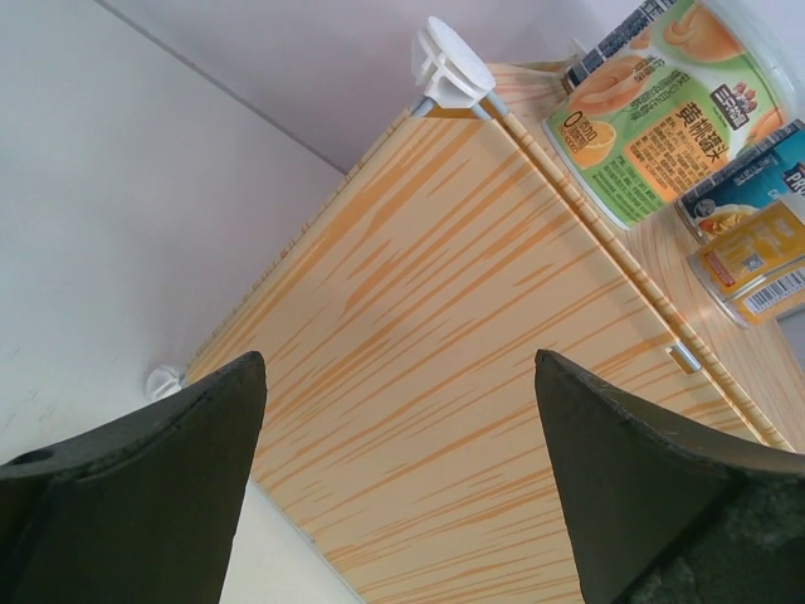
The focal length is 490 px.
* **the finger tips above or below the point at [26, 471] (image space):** above
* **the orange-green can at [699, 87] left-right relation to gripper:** right
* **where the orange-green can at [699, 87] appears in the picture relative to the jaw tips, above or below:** above
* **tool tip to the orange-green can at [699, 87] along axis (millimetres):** 114
